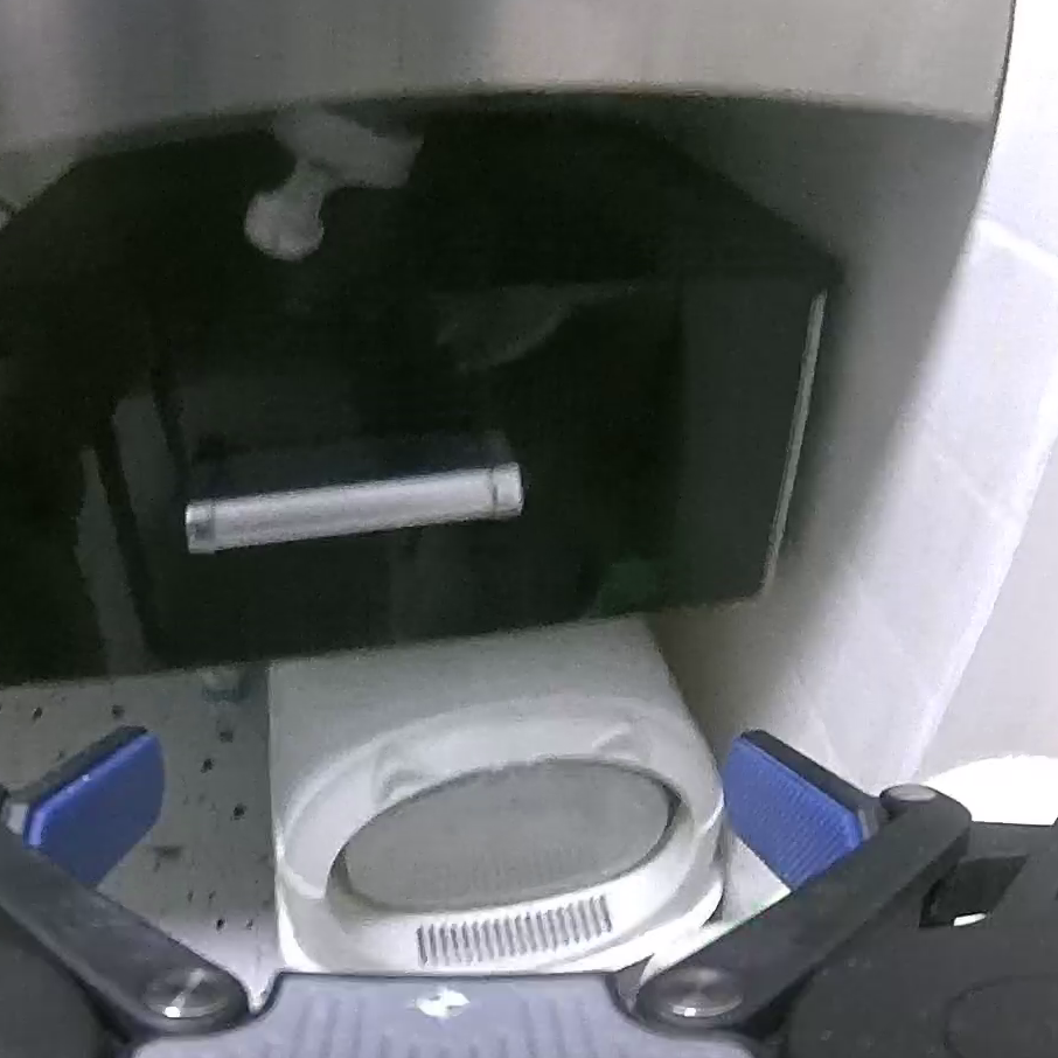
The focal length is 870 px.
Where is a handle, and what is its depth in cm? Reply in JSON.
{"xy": [467, 494], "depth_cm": 38.9}
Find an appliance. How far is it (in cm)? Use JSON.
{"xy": [507, 800], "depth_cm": 55.4}
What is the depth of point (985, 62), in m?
0.242
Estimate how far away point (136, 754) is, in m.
0.113
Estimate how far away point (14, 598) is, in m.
0.423
